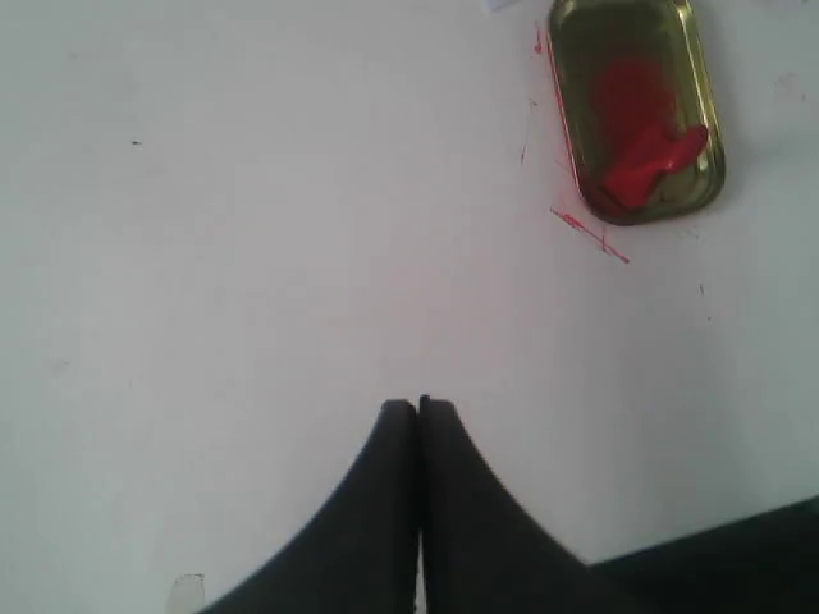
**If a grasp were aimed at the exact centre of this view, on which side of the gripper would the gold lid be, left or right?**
right

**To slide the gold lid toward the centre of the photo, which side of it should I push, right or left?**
right

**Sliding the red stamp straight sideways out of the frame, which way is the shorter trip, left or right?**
right

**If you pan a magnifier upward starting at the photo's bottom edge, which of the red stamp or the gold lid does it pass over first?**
the red stamp

